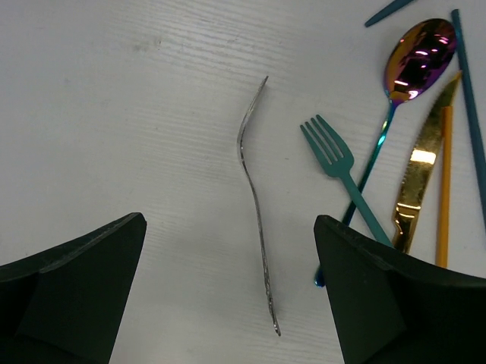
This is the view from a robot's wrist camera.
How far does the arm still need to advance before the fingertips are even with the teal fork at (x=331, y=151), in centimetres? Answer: approximately 7.5 centimetres
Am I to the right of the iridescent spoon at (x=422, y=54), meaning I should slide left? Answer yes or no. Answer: no
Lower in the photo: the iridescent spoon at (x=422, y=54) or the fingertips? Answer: the fingertips
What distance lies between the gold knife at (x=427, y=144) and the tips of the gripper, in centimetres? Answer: approximately 16.9 centimetres
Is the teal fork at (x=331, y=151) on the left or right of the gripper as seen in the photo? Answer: right
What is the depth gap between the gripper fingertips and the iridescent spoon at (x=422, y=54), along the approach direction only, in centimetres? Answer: approximately 10.4 centimetres
